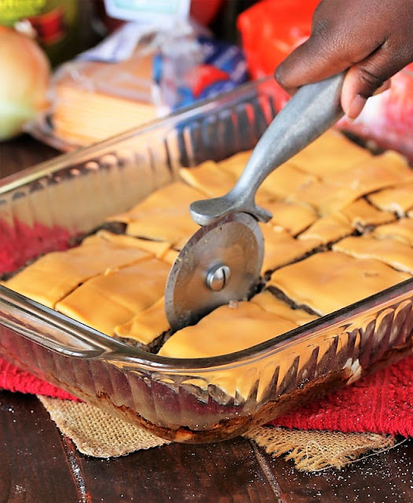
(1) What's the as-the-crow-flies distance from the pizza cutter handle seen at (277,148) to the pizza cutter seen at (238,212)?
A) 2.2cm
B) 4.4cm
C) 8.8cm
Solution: B
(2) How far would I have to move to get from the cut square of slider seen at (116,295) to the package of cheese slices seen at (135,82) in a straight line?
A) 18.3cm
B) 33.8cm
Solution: B
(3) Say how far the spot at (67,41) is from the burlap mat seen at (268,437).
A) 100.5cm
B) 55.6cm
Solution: B
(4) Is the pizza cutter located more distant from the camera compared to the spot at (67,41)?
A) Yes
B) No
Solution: B
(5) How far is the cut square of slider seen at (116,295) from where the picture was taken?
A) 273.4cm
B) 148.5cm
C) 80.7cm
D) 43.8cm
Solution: C
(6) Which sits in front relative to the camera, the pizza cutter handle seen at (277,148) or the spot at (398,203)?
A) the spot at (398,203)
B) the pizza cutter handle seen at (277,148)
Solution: B
